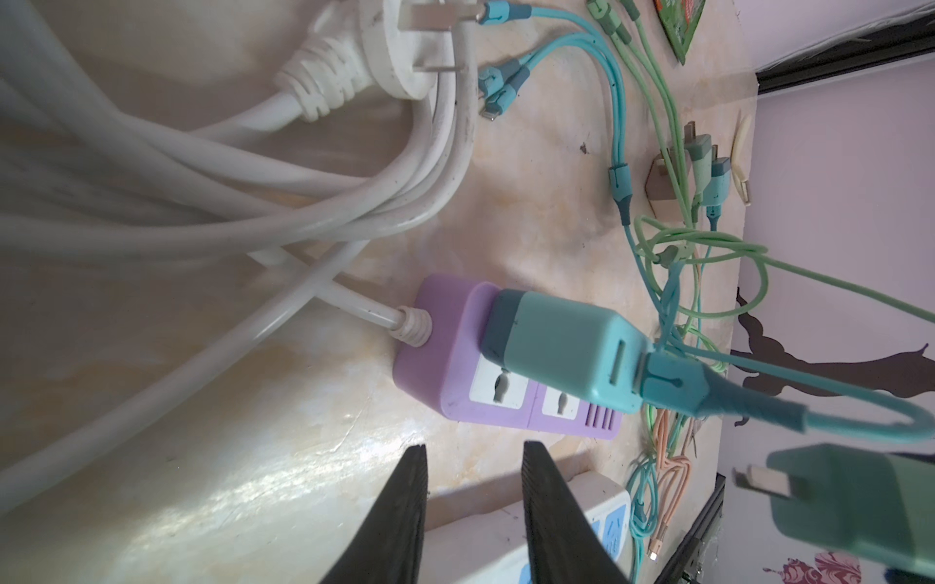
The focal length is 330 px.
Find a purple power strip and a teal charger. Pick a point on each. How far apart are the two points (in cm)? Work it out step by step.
Purple power strip: at (436, 368), depth ≈ 11.4 cm
Teal charger: at (560, 341), depth ≈ 9.7 cm
Difference in the image plane ≈ 4.0 cm
Depth difference = 11.4 − 9.7 = 1.7 cm
Straight-line distance = √(difference in the image plane² + depth difference²) = √(4.0² + 1.7²) = 4.3 cm
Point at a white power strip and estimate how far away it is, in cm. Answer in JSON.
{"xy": [472, 550], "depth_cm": 14.2}
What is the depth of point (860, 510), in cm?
9.0
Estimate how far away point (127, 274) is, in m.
0.080
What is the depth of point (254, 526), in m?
0.103
